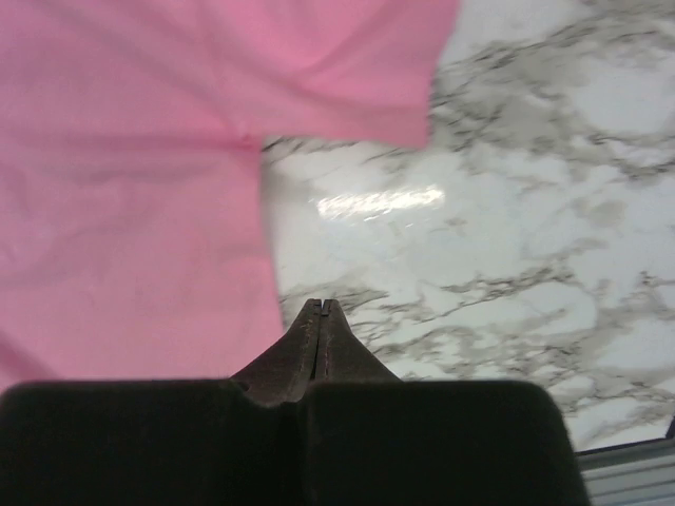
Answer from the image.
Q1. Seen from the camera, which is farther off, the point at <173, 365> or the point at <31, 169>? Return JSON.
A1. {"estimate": "point at <173, 365>"}

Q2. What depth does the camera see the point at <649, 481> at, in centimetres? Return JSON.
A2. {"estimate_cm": 44.7}

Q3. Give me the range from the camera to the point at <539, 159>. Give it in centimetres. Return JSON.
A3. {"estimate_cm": 26.3}

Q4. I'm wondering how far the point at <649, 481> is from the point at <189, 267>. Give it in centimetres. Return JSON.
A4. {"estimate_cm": 52.9}

